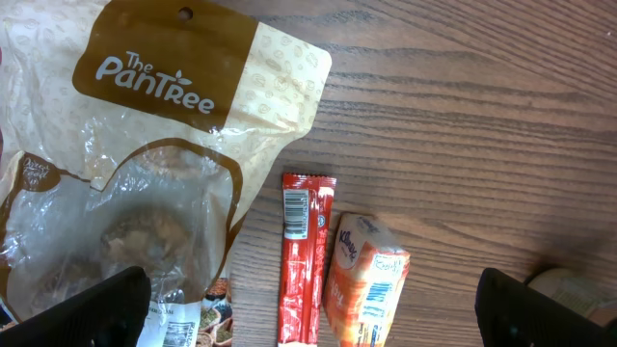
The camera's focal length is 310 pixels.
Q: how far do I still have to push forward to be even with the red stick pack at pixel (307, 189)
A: 4.0in forward.
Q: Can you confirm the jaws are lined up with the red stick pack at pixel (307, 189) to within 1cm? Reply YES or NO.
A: NO.
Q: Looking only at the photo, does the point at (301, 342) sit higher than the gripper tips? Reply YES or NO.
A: NO.
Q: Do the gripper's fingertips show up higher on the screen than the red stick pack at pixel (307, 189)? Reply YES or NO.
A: NO.
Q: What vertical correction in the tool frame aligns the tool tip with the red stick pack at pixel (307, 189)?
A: 0.9in down.
